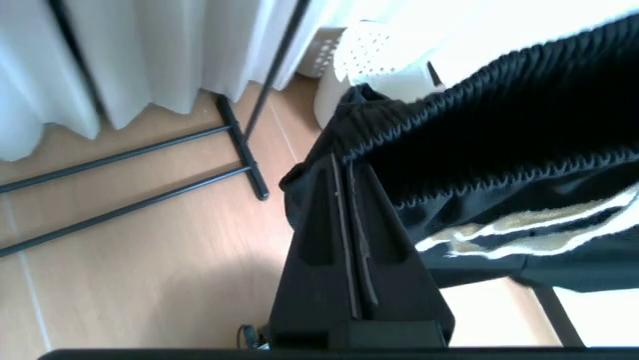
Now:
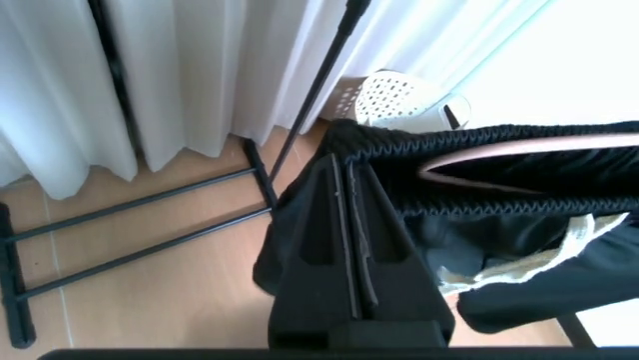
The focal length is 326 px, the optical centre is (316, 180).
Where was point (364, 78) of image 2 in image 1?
[344, 29]
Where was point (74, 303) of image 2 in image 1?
[37, 267]
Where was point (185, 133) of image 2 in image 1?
[150, 90]
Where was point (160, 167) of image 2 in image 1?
[124, 124]
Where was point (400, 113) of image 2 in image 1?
[382, 69]
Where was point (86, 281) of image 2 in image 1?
[49, 244]
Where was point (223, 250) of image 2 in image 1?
[196, 211]
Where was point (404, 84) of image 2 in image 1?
[387, 37]
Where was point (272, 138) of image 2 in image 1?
[246, 94]
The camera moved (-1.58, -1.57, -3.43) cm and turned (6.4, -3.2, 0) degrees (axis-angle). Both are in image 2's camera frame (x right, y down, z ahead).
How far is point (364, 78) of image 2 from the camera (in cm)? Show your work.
Match in image 1: (344, 29)
Lens distortion: small
Without the rotation = (344, 29) rotated by (-6.4, 3.2, 0) degrees = (361, 70)
Parallax in y = 70 - 78 = -8 px, too small to triangulate
Depth ≈ 117.6 cm
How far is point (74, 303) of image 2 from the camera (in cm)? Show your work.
Match in image 1: (37, 267)
Lens distortion: small
Without the rotation = (37, 267) rotated by (-6.4, 3.2, 0) degrees = (58, 302)
Parallax in x = 58 - 74 = -16 px
Pixels from centre = 58 - 316 = -258 px
Depth = (focal length * move right - pixels from centre * move ahead) / parallax = (326 * (-1.58) - (-258) * (-3.43)) / (-16) = (-515.08 - 884.94) / (-16) = -1400.02 / (-16) = 87.5 cm
